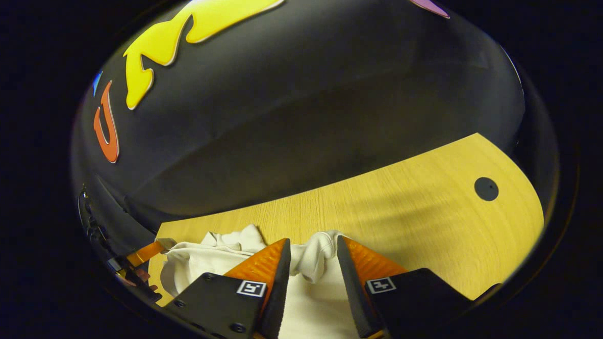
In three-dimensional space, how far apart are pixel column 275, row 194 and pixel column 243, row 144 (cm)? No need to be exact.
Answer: 14 cm.
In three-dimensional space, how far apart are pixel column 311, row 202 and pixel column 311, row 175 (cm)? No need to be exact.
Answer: 6 cm.
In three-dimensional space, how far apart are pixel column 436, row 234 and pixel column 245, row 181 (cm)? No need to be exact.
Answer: 34 cm.
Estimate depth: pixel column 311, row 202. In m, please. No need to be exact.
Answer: 0.29 m.
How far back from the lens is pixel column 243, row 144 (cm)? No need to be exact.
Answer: 25 cm.
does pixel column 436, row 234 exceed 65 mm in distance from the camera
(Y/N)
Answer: Y.
